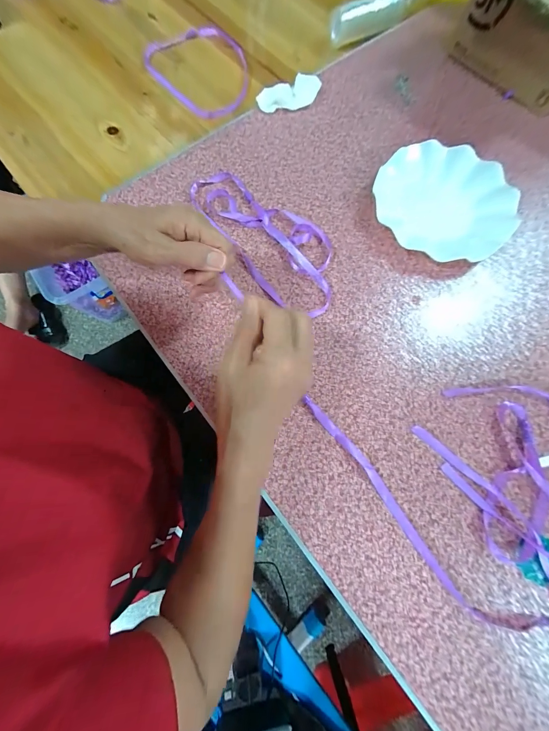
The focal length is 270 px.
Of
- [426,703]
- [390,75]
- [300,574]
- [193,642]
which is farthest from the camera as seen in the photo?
[300,574]

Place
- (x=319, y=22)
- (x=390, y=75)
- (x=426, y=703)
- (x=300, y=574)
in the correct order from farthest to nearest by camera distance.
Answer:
1. (x=300, y=574)
2. (x=319, y=22)
3. (x=390, y=75)
4. (x=426, y=703)

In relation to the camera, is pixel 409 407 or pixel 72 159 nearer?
pixel 409 407

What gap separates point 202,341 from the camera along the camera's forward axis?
13.04 inches

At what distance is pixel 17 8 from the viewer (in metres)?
0.507

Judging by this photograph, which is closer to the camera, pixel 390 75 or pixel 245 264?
pixel 245 264

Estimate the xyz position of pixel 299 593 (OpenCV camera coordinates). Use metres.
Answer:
(0.084, 0.768, 0.925)

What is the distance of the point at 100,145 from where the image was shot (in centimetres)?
44.1

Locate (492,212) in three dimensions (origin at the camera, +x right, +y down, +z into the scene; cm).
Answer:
(28.7, -20.2, 36.0)

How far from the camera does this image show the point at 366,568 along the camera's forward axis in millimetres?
276

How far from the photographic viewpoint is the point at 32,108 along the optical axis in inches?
18.25

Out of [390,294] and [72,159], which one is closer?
[390,294]

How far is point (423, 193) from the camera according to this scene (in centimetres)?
36.5

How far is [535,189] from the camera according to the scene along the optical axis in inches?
15.12

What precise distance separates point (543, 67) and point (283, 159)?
379 millimetres

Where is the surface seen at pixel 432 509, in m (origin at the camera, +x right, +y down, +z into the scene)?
(0.166, 0.152, 0.291)

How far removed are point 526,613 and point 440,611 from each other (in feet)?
0.269

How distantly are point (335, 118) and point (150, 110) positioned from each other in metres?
0.319

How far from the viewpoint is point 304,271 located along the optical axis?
0.353m

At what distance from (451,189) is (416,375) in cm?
26.7

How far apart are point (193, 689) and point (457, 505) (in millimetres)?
288

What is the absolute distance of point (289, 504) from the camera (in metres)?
0.289

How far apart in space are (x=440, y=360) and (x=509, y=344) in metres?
0.092
